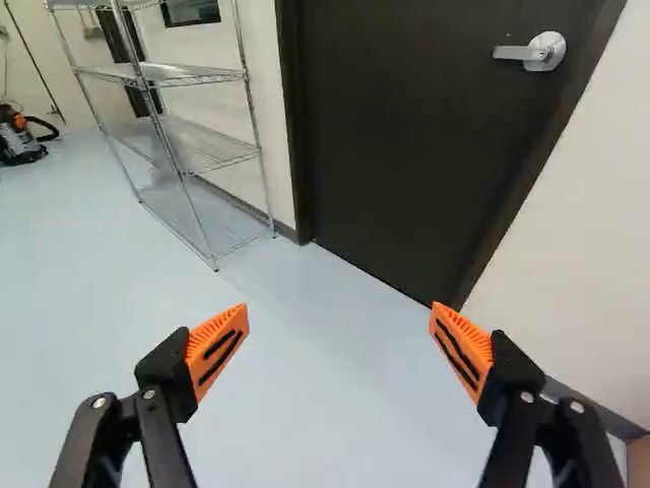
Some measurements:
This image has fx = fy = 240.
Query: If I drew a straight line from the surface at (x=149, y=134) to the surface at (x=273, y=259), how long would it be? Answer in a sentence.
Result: The estimated distance from the surface at (x=273, y=259) to the surface at (x=149, y=134) is 1010 millimeters.
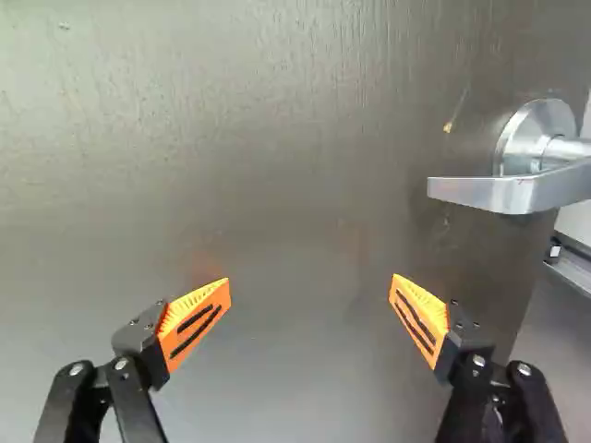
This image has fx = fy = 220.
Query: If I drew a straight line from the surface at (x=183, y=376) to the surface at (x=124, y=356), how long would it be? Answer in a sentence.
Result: The estimated distance from the surface at (x=124, y=356) to the surface at (x=183, y=376) is 140 millimeters.
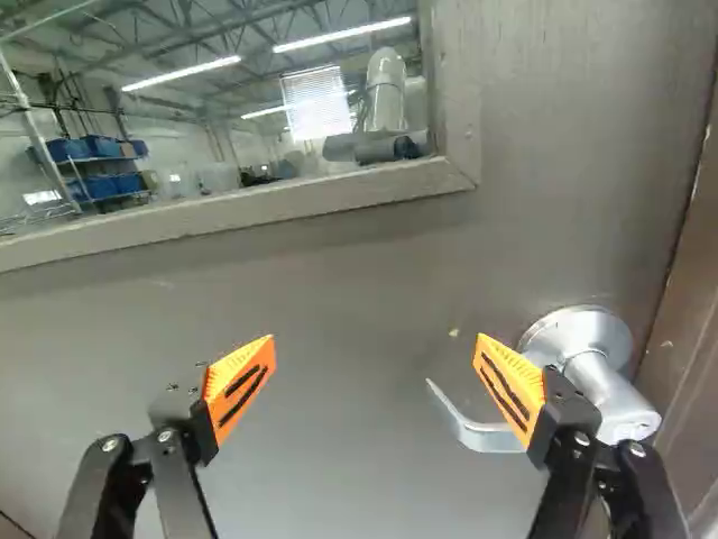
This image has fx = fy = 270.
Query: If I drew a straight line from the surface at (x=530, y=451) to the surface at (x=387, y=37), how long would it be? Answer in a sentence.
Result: The estimated distance from the surface at (x=387, y=37) to the surface at (x=530, y=451) is 224 millimeters.
